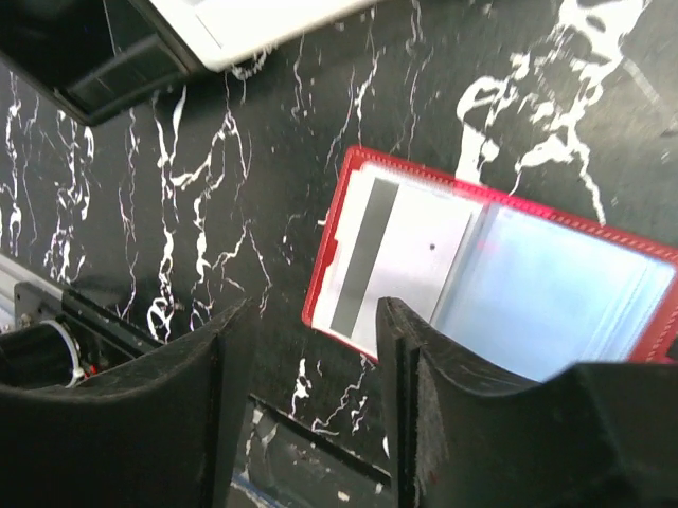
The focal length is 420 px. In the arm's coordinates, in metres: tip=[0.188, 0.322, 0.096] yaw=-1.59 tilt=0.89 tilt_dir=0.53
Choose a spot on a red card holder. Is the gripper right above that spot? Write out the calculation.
Red card holder: pixel (658, 333)
Spot straight below the gripper: (394, 274)
Error right in the image ≈ 0.108 m
Error up in the image ≈ -0.013 m
Image right, in the arm's axes = (cos(yaw), sin(yaw)) = (cos(-1.59), sin(-1.59)) = (-0.019, -1.000)
Image up, in the arm's axes = (-sin(yaw), cos(yaw)) = (1.000, -0.019)
Move = error right · image right + error up · image up = 0.108 · (-0.019, -1.000) + (-0.013) · (1.000, -0.019) = (-0.015, -0.108) m
New position = tip + move = (0.188, 0.322) + (-0.015, -0.108) = (0.173, 0.214) m
Length of the move = √((-0.015)² + (-0.108)²) = 0.109 m
Lined up (within 0.02 m)? 0.109 ≥ 0.02, so no
